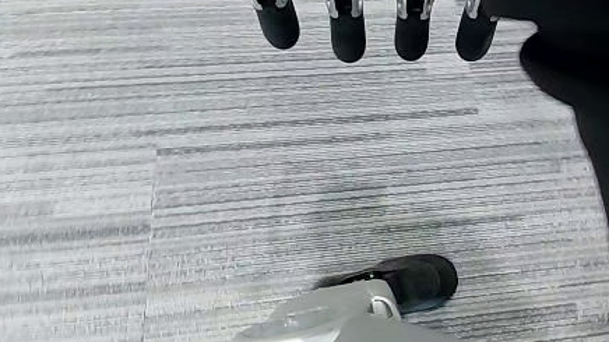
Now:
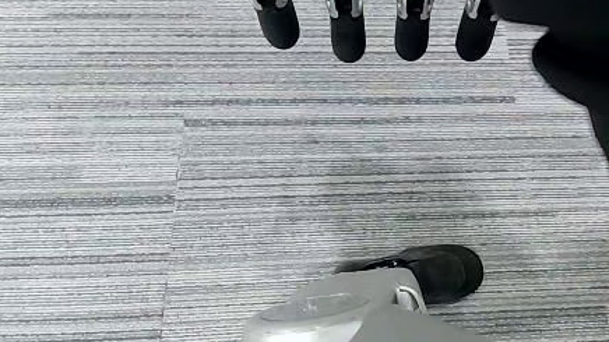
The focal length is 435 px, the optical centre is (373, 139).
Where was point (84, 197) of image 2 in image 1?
[58, 232]
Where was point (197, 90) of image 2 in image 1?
[169, 119]
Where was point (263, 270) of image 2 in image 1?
[242, 292]
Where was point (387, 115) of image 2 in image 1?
[357, 132]
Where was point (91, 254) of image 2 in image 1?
[67, 288]
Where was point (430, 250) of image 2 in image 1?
[406, 260]
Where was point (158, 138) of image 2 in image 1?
[131, 169]
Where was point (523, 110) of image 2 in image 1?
[485, 121]
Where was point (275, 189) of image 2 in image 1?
[251, 211]
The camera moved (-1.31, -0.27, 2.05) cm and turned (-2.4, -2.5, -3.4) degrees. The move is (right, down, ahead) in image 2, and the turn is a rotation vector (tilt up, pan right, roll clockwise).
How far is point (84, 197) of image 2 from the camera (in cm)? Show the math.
Match in image 1: (58, 232)
Lens distortion: small
Corrected for the turn = (58, 232) rotated by (2.4, 2.5, 3.4) degrees = (84, 193)
Disparity in y = 193 - 197 = -4 px, too small to triangulate
Estimated depth: about 51.7 cm
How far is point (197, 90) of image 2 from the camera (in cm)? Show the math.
Match in image 1: (169, 119)
Lens distortion: small
Corrected for the turn = (169, 119) rotated by (2.4, 2.5, 3.4) degrees = (193, 90)
Disparity in x = 193 - 197 = -4 px, too small to triangulate
Estimated depth: about 56.1 cm
